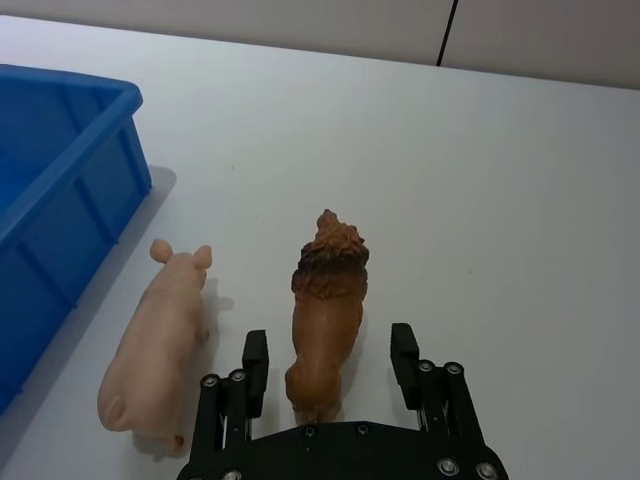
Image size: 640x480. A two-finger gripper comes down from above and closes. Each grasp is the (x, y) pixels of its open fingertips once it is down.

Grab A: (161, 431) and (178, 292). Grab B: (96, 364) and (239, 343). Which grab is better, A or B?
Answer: B

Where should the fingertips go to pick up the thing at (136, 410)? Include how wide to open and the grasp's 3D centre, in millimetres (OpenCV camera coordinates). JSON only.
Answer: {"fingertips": [[80, 400], [245, 298]], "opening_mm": 85, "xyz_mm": [-71, 50, 188]}

